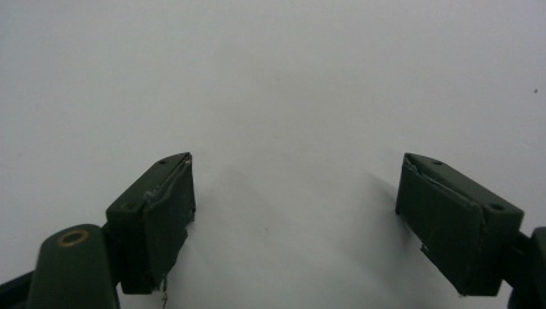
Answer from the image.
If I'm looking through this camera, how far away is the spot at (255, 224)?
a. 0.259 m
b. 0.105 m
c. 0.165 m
b. 0.105 m
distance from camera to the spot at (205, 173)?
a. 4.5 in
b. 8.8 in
a. 4.5 in
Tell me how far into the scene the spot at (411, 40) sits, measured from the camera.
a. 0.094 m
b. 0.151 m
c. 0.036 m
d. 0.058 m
b. 0.151 m
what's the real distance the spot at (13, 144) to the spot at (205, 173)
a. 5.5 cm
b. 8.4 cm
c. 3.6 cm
b. 8.4 cm
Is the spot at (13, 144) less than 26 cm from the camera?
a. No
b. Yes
b. Yes
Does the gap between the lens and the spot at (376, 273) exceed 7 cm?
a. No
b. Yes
b. Yes
